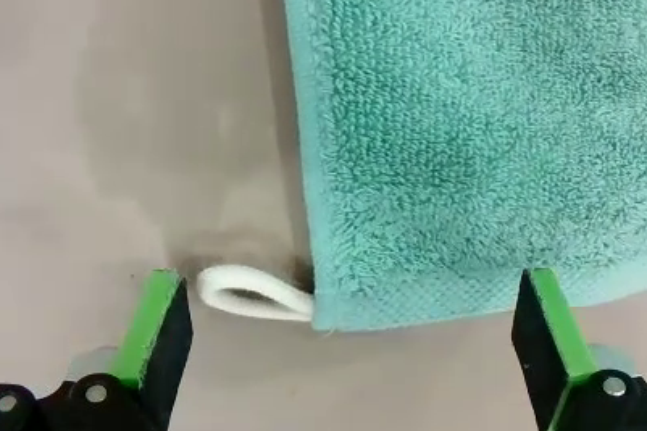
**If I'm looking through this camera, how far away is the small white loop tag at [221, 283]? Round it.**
15cm

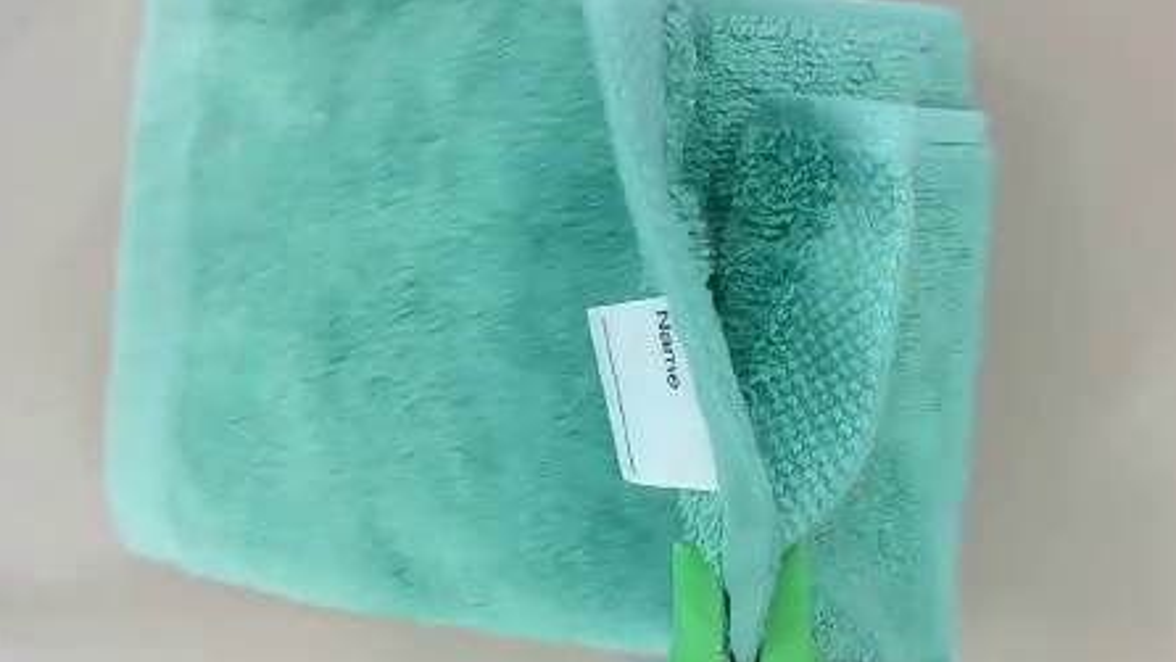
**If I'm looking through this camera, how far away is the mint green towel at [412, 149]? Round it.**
22cm

